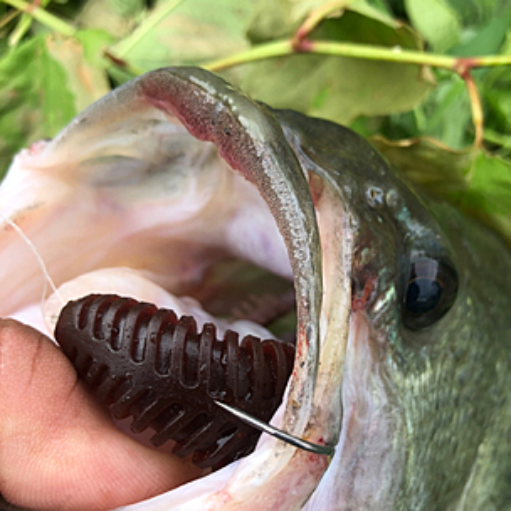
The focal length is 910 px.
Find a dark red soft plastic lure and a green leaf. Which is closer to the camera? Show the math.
Dark red soft plastic lure: at (175, 374), depth ≈ 15.4 cm
Green leaf: at (501, 204), depth ≈ 22.2 cm
Compare the depths: 15.4 < 22.2
Closer: dark red soft plastic lure
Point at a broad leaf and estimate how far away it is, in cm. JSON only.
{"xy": [197, 14], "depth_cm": 24.7}
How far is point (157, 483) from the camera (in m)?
0.158
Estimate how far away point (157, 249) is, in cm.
19.0
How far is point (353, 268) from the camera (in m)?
0.155
